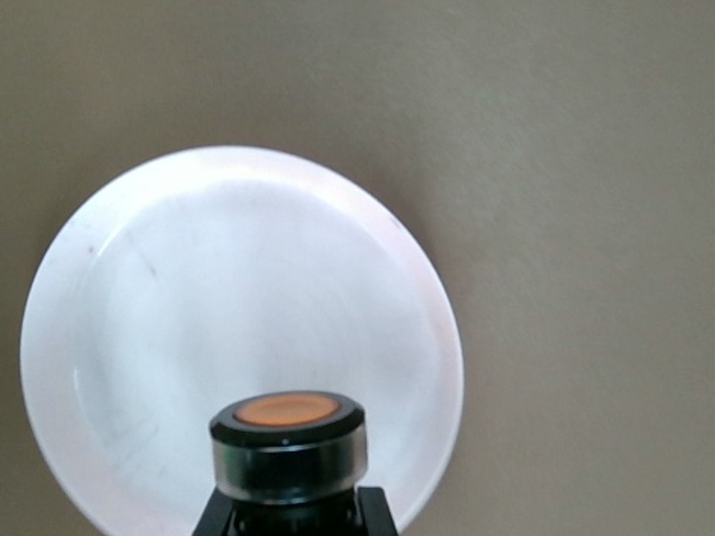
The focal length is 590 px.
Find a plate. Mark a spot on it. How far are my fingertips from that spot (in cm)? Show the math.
Where the fingertips would meet: pixel (306, 522), depth ≈ 16.4 cm
Plate: pixel (221, 276), depth ≈ 24.5 cm
Forward = object depth − fingertip depth = 24.5 − 16.4 = 8.1 cm
Right of the fingertips ≈ -4.0 cm
Down from the fingertips ≈ -7.3 cm
Distance = √(forward² + right² + down²) = √(8.1² + (-4.0)² + (-7.3)²) = 11.6 cm
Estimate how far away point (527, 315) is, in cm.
24.1
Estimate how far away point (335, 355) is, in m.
0.24
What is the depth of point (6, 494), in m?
0.28
